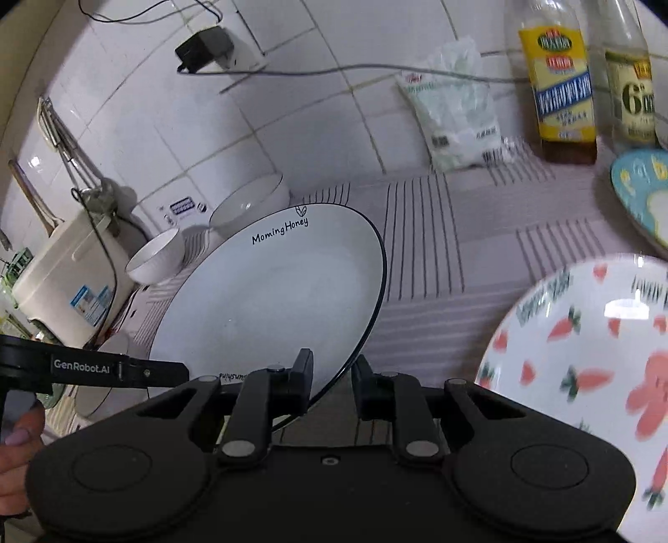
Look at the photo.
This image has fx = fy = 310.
Prompt: Find the rice cooker and give the pixel. If it isn't there, say "missing".
Response: <71, 276>

Prompt: Can the camera see the white bag right now?
Response: Yes.

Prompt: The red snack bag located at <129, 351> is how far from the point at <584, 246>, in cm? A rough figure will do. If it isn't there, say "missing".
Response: missing

Prompt: What's the z-distance of the carrot-patterned plate from the camera, in cm? A rough figure will do. If it isn't there, say "missing".
Response: Around 14 centimetres.

